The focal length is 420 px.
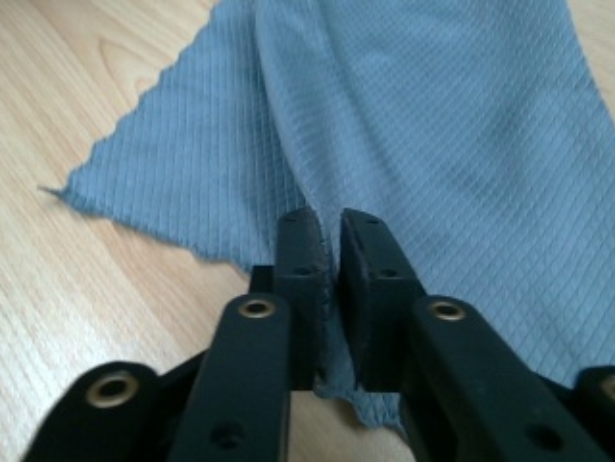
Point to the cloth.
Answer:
[425, 124]

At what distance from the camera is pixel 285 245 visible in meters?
0.085

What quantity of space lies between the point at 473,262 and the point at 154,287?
0.282 feet

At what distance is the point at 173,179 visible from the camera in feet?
0.427

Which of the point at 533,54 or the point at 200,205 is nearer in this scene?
the point at 200,205

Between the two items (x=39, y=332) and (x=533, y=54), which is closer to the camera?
(x=39, y=332)

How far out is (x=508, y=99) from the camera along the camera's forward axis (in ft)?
0.471

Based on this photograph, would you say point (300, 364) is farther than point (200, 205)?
No

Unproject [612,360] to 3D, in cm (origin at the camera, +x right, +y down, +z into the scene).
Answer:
(6.7, 2.9, 9.3)

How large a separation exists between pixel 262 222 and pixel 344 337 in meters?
0.040

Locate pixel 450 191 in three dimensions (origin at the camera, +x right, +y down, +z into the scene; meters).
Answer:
(0.040, -0.011, 0.119)

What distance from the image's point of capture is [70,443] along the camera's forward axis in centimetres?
4.8

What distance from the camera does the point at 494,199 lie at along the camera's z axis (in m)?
0.116

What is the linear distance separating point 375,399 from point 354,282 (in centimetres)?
2.7

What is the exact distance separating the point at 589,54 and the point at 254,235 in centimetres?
16.1

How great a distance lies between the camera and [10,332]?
110 mm

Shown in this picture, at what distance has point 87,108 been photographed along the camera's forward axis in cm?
15.1

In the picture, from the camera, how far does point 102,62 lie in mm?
164
